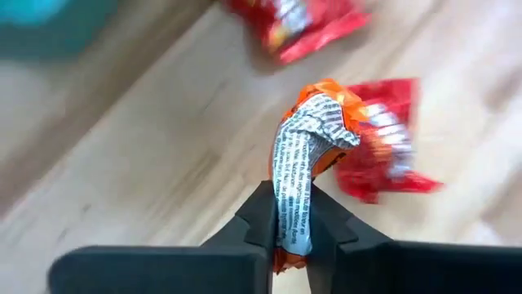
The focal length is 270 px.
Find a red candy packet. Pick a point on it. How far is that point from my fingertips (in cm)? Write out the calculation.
Where the fingertips would meet: at (287, 195), depth ≈ 11.0 cm
Red candy packet: at (373, 171), depth ≈ 13.9 cm
Ahead = object depth − fingertip depth = 13.9 − 11.0 = 2.9 cm
Right of the fingertips ≈ 4.8 cm
Down from the fingertips ≈ -0.8 cm
Distance = √(ahead² + right² + down²) = √(2.9² + 4.8² + (-0.8)²) = 5.7 cm
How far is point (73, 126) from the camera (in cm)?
12.5
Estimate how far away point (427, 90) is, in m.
0.167
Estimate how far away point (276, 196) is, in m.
0.087
